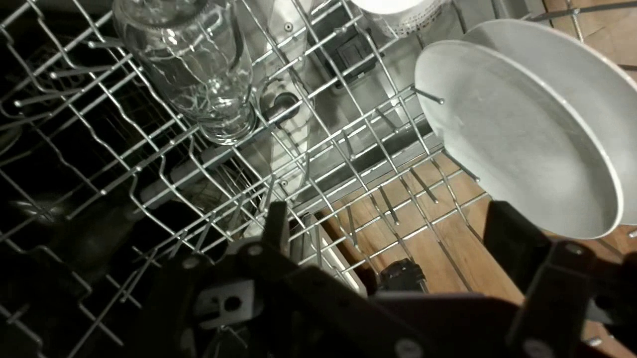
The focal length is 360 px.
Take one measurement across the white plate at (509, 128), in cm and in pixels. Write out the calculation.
Real size: about 18.4 cm
Edge pixels: (426, 47), (610, 230)
Apparent size = sqrt((610 - 426)^2 + (230 - 47)^2) = 260 px
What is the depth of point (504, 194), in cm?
35.1
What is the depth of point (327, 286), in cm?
9.0
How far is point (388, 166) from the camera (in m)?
0.440
